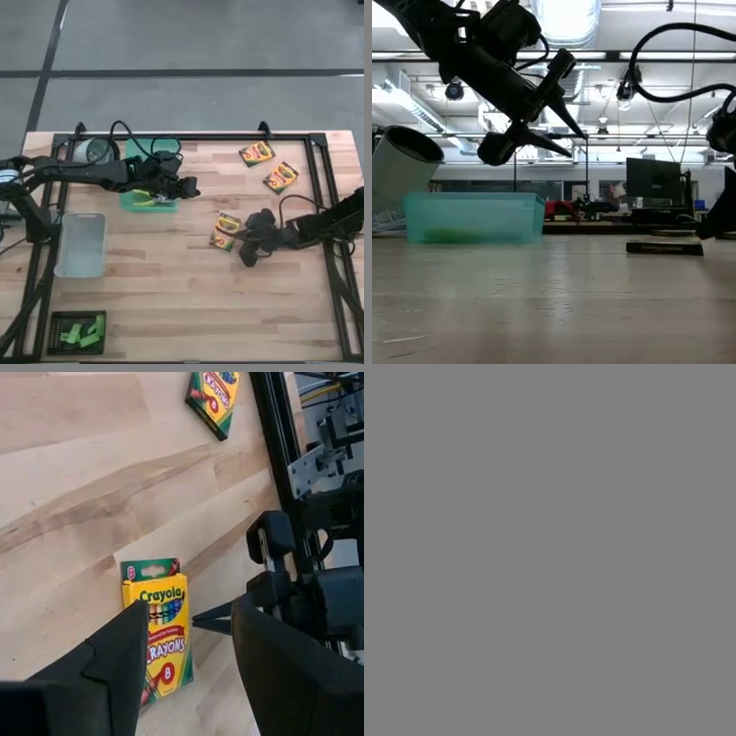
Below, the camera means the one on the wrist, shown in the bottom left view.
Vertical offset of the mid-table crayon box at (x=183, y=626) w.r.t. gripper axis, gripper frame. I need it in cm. down: 10.3 cm
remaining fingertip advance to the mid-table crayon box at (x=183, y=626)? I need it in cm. 15.8 cm
